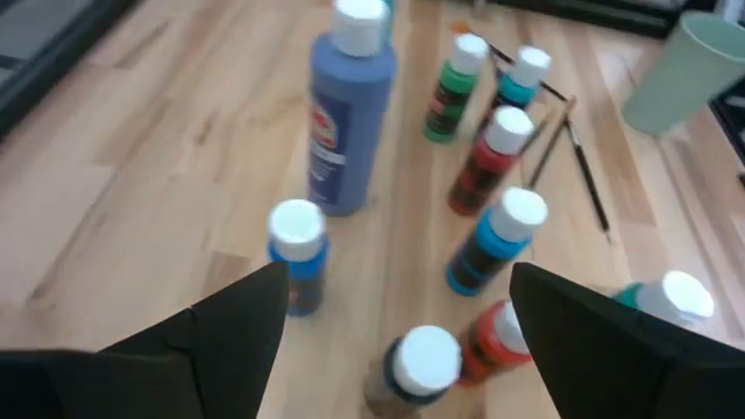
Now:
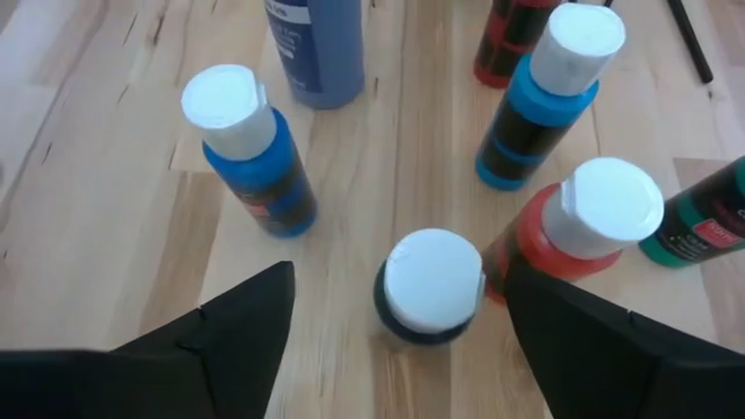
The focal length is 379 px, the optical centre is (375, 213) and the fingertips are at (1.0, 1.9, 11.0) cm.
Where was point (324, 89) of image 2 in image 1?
[338, 202]
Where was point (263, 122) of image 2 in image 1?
[318, 241]
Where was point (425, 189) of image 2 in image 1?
[407, 287]
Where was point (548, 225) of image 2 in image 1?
[498, 327]
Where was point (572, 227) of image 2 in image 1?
[513, 333]
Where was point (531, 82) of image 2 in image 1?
[490, 229]
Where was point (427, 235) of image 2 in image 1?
[427, 330]
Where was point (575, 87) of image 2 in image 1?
[518, 238]
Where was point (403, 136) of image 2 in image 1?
[393, 244]
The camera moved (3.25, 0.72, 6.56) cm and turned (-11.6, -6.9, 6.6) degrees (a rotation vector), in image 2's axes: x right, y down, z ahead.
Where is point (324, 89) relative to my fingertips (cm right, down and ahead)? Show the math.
Match in image 1: (338, 202)
Lens distortion: small
Without the rotation = (338, 202) rotated by (11.6, 6.9, -6.6) degrees = (378, 126)
Shift in x = 378 - 324 = 54 px
Pixels from centre = 378 - 375 = 3 px
Depth = (focal length · move right - pixels from centre · move ahead) / shift = (379 · 3.25 - 3 · 6.56) / 54 = (1231.75 - 19.68) / 54 = 1212.07 / 54 = 22.4 cm
Right of the camera = (x - centre x) · depth / focal length = (324 - 375) · 22.4 / 379 = -3.0 cm
Down from the camera = (y - centre y) · depth / focal length = (89 - 213) · 22.4 / 379 = -7.3 cm
From the fingertips = (right, down, depth) - fingertips = (-3.0, -7.3, 22.4) - (1.0, 1.9, 11.0) = (-4.0, -9.2, 11.4) cm
Between the fingers? no
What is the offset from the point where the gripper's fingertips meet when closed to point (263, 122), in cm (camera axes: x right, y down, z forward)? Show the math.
Match in image 1: (318, 241)
Lens distortion: small
Without the rotation = (318, 241) rotated by (11.6, 6.9, -6.6) degrees = (363, 168)
Shift in x = 363 - 263 = 100 px
Pixels from centre = 363 - 375 = -12 px
Depth = (focal length · move right - pixels from centre · move ahead) / shift = (379 · 3.25 - (-12) · 6.56) / 100 = (1231.75 - (-78.72)) / 100 = 1310.47 / 100 = 13.1 cm
Right of the camera = (x - centre x) · depth / focal length = (263 - 375) · 13.1 / 379 = -3.9 cm
Down from the camera = (y - centre y) · depth / focal length = (122 - 213) · 13.1 / 379 = -3.1 cm
From the fingertips = (right, down, depth) - fingertips = (-3.9, -3.1, 13.1) - (1.0, 1.9, 11.0) = (-4.9, -5.0, 2.1) cm
Between the fingers? no
